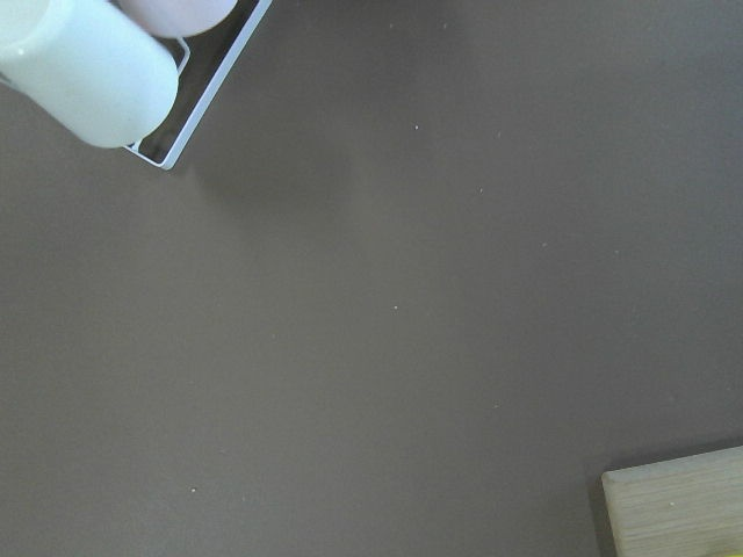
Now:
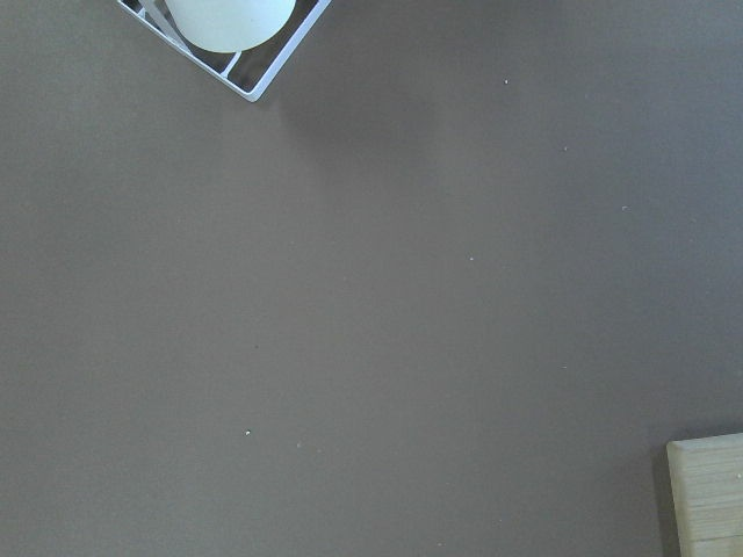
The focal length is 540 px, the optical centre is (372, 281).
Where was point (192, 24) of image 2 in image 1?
[74, 128]
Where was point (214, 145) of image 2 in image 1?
[135, 217]
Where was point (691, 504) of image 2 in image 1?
[625, 534]
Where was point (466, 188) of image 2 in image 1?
[385, 238]
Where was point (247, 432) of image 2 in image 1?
[193, 489]
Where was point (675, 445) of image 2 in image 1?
[608, 476]
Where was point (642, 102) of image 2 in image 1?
[556, 134]
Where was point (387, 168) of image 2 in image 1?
[305, 225]
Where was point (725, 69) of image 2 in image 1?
[640, 90]
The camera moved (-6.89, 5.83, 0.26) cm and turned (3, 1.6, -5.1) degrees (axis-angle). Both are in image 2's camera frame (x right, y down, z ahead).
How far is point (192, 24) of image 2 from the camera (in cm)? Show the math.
In image 1: (74, 128)
Lens distortion: small
Without the rotation = (74, 128) rotated by (-3, -1.6, 5.1) degrees = (72, 130)
Parallax in x = 72 - 192 = -120 px
Pixels from centre = 72 - 372 = -300 px
Depth = (focal length * move right - pixels from centre * move ahead) / parallax = (540 * (-6.89) - (-300) * 0.26) / (-120) = (-3720.6 - (-78)) / (-120) = -3642.6 / (-120) = 30.4 cm
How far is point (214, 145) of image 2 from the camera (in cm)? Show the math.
In image 1: (135, 217)
Lens distortion: small
Without the rotation = (135, 217) rotated by (-3, -1.6, 5.1) degrees = (124, 223)
Parallax in x = 124 - 214 = -90 px
Pixels from centre = 124 - 372 = -248 px
Depth = (focal length * move right - pixels from centre * move ahead) / parallax = (540 * (-6.89) - (-248) * 0.26) / (-90) = (-3720.6 - (-64.48)) / (-90) = -3656.12 / (-90) = 40.6 cm
